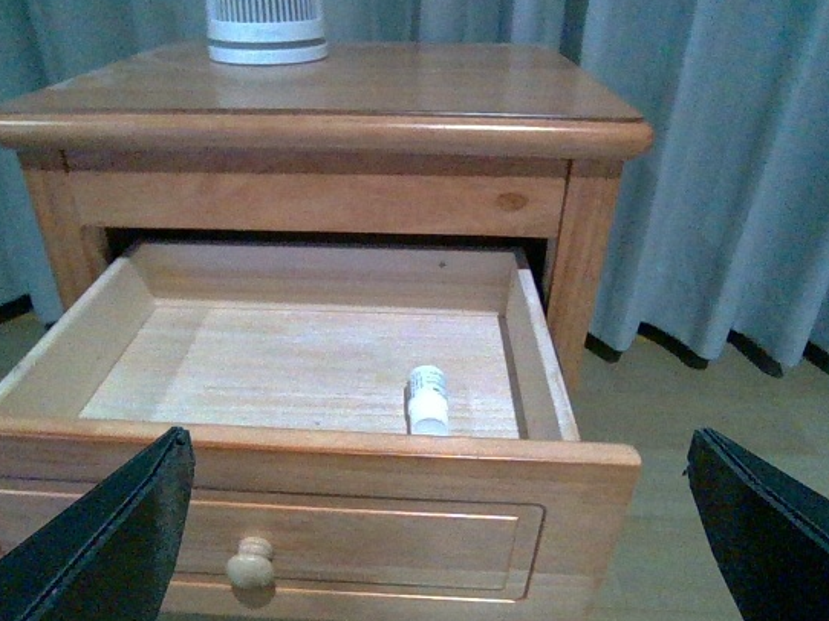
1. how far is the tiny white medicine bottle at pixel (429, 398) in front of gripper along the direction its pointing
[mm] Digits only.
233
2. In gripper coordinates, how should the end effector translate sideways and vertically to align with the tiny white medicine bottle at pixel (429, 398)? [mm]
18 to the right, 170 down
